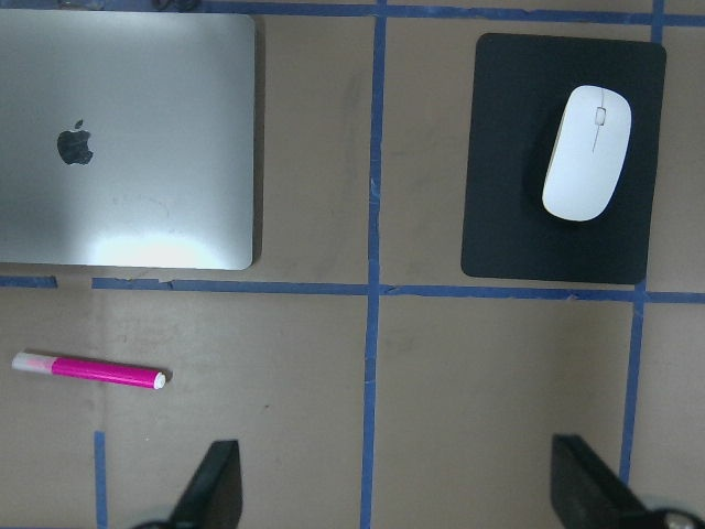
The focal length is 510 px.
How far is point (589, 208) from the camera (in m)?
0.435
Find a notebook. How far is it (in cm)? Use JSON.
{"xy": [122, 144], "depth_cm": 43.8}
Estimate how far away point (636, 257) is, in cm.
45.5
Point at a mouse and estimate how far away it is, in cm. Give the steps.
Location: (586, 152)
Edges: (570, 221), (606, 89)
Size in pixels = √((606 - 570)² + (221 - 89)²) = 137 px
True size ≈ 11.3 cm
Depth = focal length · true size / size in pixels = 510 · 11.3 / 137 = 42.1 cm
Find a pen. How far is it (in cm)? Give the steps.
Location: (89, 369)
Edges: (14, 359), (168, 380)
Size in pixels = √((168 - 14)² + (380 - 359)²) = 155 px
True size ≈ 14.0 cm
Depth = focal length · true size / size in pixels = 510 · 14.0 / 155 = 46.1 cm
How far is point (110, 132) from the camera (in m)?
0.437
